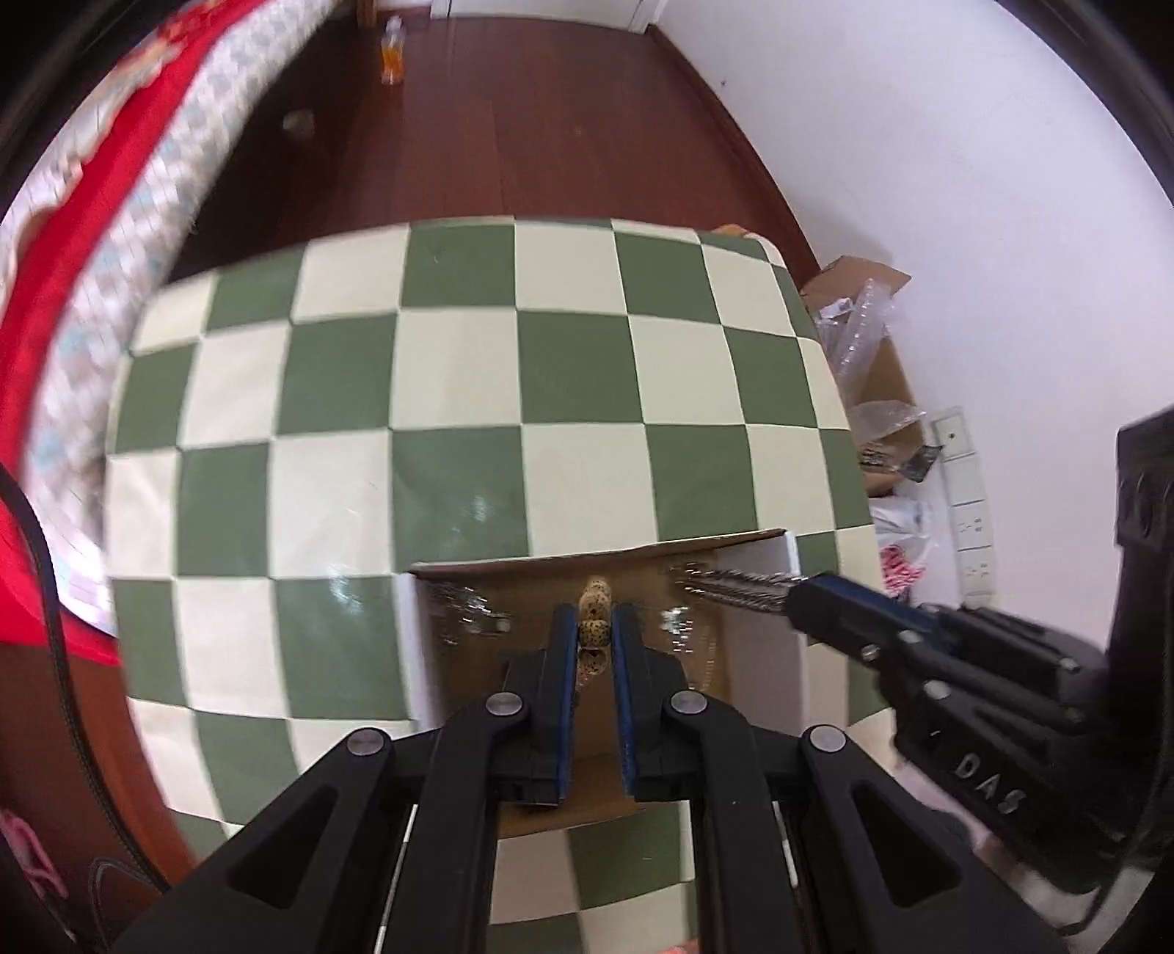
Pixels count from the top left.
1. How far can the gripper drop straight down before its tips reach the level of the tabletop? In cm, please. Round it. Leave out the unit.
11
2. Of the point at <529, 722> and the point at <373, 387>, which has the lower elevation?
point at <373, 387>
